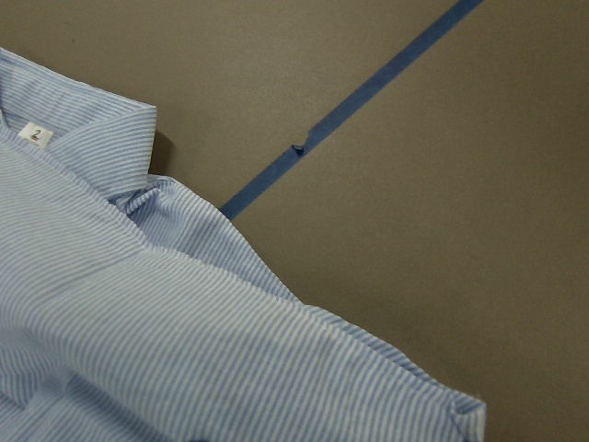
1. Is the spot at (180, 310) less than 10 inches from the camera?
Yep.
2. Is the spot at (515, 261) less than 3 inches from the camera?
Nope.
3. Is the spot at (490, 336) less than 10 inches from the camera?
Yep.
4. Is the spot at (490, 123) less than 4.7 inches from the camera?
Nope.
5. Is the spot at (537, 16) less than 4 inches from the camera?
Nope.
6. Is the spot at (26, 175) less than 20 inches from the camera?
Yep.
